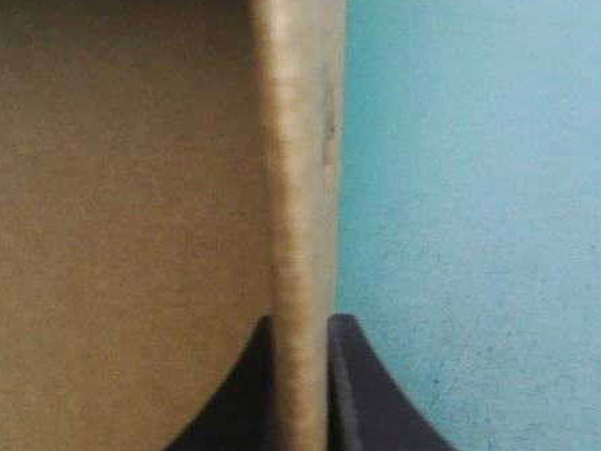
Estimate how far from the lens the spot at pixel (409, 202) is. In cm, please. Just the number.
41.4

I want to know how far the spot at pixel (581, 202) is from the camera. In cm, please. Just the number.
39.4

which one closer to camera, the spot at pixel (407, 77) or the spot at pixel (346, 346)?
spot at pixel (346, 346)

